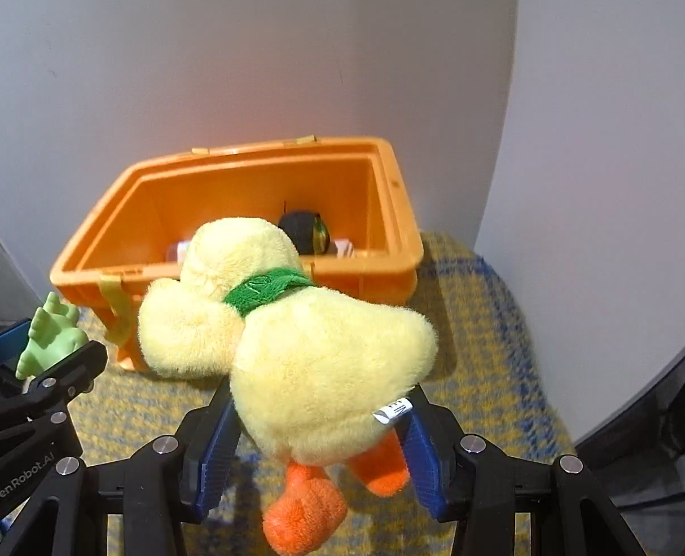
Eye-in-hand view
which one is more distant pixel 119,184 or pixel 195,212 pixel 195,212
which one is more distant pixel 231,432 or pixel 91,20 pixel 91,20
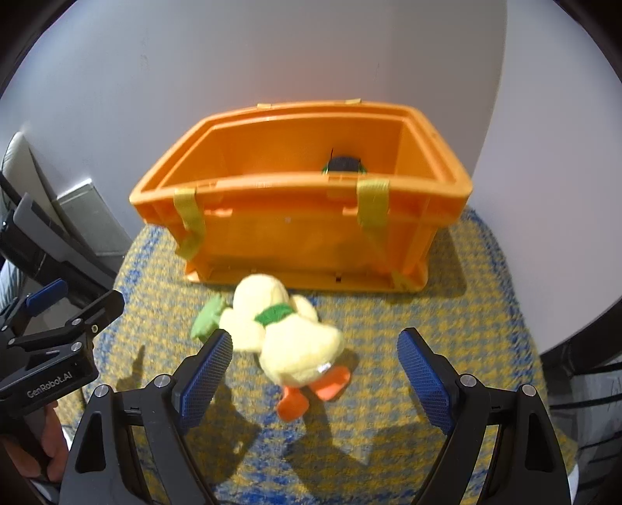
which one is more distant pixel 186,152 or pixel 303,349 pixel 186,152
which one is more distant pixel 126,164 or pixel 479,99 pixel 126,164
